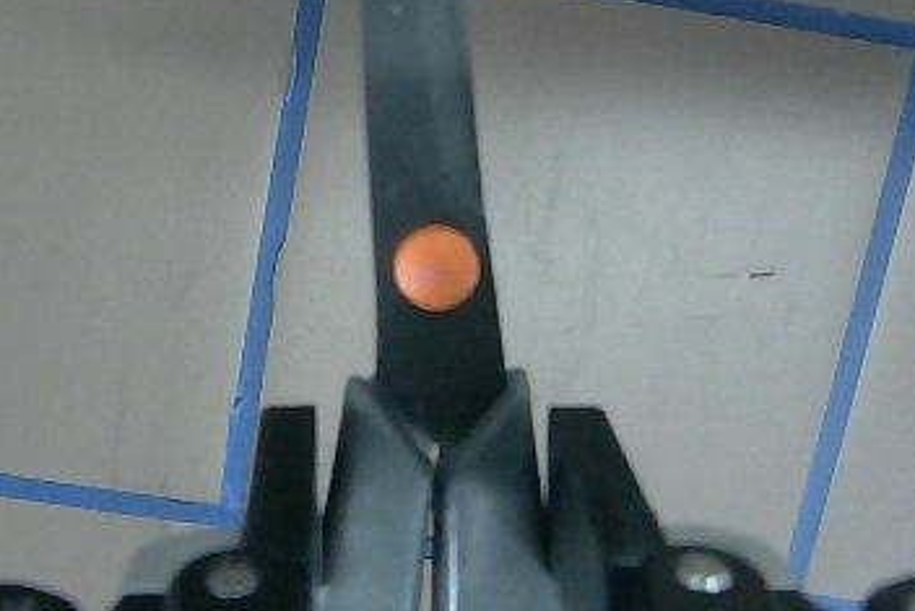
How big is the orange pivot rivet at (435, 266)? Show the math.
Actual size: about 1.0 cm
Edge pixels: (406, 237), (467, 298)
Apparent size = sqrt((467 - 406)^2 + (298 - 237)^2) = 86 px
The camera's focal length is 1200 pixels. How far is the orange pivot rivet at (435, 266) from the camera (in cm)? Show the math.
Distance from the camera = focal length * actual size / apparent size = 1200 * 1.0 / 86 = 14.0 cm
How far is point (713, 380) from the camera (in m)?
0.479
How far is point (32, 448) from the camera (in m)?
0.481
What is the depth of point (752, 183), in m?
0.468
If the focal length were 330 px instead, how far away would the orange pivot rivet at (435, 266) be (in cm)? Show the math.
Distance from the camera = focal length * actual size / apparent size = 330 * 1.0 / 86 = 3.8 cm
